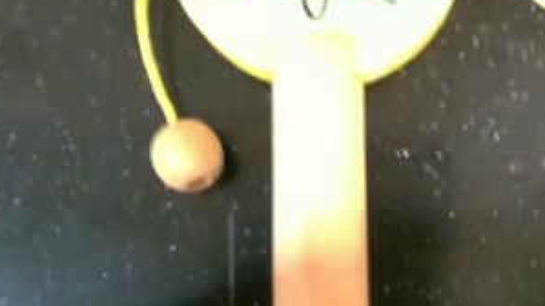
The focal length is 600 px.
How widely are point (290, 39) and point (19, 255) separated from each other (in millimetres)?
62

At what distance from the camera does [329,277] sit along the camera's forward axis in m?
0.090

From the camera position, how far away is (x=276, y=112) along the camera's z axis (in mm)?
99

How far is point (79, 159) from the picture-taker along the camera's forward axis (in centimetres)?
11.3

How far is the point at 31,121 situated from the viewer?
11.5 cm

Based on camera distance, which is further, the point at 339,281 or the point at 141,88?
the point at 141,88

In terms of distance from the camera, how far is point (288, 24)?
99 mm

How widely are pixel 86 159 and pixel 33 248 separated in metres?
0.018

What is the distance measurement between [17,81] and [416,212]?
0.245 feet

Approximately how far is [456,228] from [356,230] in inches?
0.83

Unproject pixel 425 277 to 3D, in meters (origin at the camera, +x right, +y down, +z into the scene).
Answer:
(0.027, 0.022, 0.102)

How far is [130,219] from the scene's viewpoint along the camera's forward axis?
11.1 centimetres

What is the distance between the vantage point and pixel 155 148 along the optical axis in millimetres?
105

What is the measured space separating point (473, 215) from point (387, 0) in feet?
0.130

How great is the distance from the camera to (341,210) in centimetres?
9.3

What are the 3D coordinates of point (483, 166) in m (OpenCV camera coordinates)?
(0.038, 0.002, 0.102)

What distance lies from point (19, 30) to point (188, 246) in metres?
0.049

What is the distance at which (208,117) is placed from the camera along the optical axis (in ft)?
0.363

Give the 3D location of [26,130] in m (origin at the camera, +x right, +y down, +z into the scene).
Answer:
(-0.043, -0.004, 0.115)
